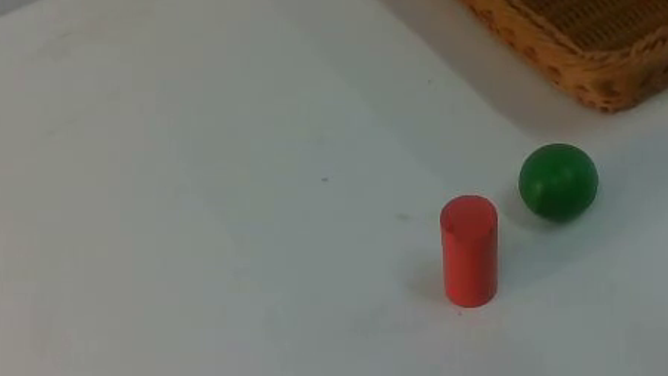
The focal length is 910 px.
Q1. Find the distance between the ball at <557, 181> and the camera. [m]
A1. 0.506 m.

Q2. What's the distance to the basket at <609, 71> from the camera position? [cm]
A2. 52.1 cm.

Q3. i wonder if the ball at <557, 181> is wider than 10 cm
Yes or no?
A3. No.

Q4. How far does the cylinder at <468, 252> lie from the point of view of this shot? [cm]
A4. 46.1 cm.

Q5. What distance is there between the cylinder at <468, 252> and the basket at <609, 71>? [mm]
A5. 146 mm.

